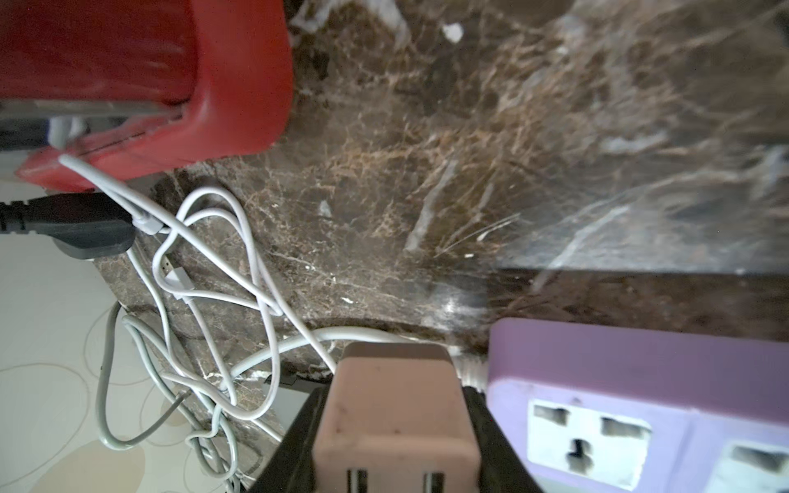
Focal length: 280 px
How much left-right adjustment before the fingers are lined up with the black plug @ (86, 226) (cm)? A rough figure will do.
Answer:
Maybe 17 cm to the left.
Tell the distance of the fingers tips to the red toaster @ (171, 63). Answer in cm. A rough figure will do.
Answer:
That's about 11 cm.
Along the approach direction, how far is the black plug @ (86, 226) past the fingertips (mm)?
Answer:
Estimated 82 mm.
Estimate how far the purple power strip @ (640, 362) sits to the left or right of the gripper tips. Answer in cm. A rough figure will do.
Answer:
8 cm to the right, roughly.
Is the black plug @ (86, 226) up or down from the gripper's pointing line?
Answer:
Move the gripper up.
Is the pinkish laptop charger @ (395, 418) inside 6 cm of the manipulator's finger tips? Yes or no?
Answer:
Yes
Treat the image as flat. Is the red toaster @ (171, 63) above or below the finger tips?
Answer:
In the image, the red toaster @ (171, 63) is above the finger tips.
